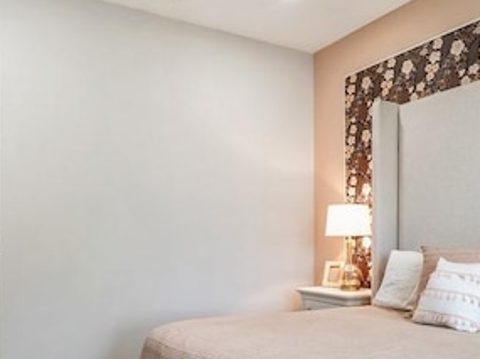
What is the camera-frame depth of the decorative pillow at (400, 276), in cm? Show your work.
Edge pixels: (403, 250), (392, 309)
Actual size parallel to the image plane ≈ 35.8 cm
Apparent size = sqrt((403 - 392)^2 + (309 - 250)^2) = 60 px
Focal length ≈ 500 px
Distance from the camera = focal length * actual size / apparent size = 500 * 35.8 / 60 = 298.3 cm
